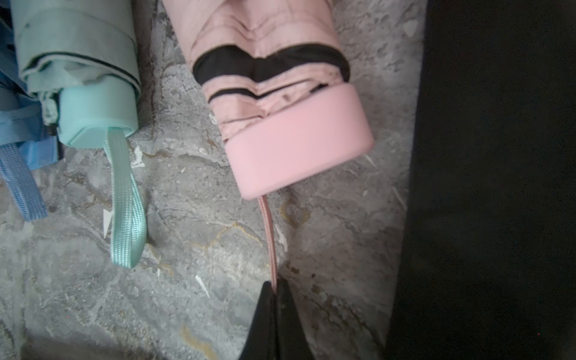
### In this photo, which edge of the mint umbrella at (77, 62) faces toward the pink umbrella at (280, 102): right or left?
right

### Would a gripper nudging the mint umbrella at (77, 62) straight to the image's vertical midline push it left or right?
right

